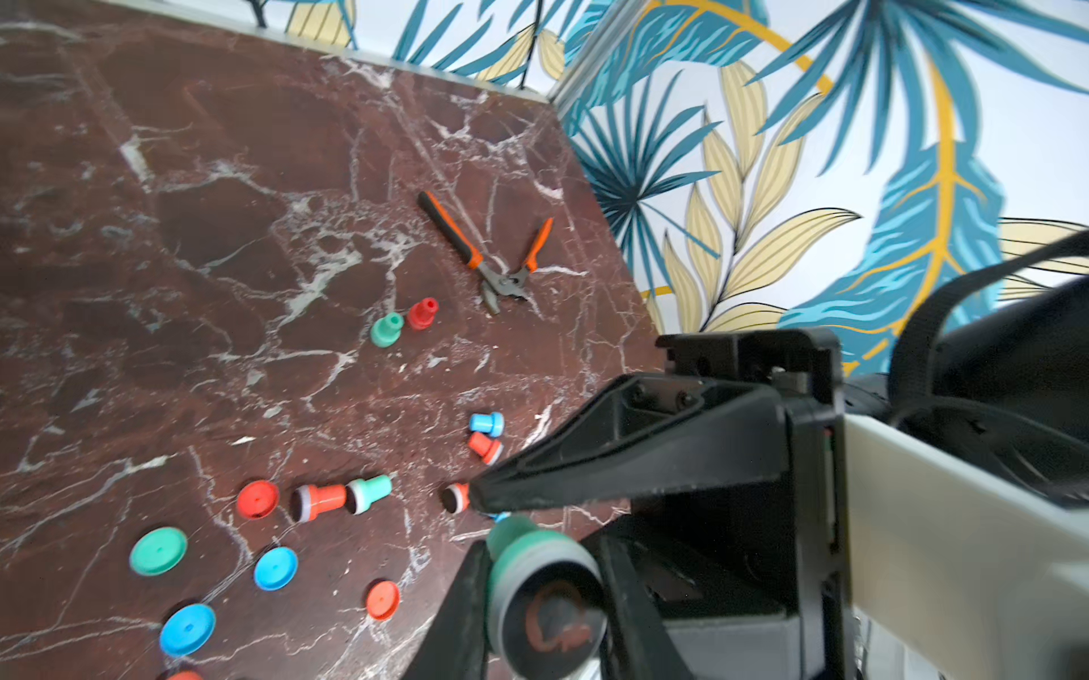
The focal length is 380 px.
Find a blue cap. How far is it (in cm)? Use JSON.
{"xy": [187, 631], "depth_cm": 25.5}
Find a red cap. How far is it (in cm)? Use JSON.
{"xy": [258, 499], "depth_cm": 30.1}
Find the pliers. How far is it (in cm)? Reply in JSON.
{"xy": [497, 284], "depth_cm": 51.6}
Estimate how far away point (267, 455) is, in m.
0.315
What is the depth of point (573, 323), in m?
0.602
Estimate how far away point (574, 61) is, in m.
0.767
